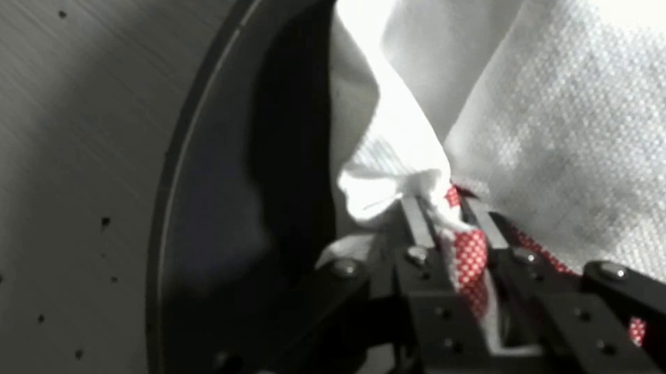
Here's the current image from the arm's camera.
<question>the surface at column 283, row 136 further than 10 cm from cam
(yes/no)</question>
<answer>yes</answer>
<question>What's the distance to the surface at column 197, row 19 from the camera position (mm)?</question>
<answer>217</answer>
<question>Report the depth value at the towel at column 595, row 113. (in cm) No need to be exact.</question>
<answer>15</answer>
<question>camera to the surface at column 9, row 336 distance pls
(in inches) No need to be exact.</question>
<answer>11</answer>
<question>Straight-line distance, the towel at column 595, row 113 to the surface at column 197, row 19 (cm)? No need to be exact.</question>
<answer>16</answer>
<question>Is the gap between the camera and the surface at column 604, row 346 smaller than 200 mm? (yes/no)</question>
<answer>yes</answer>
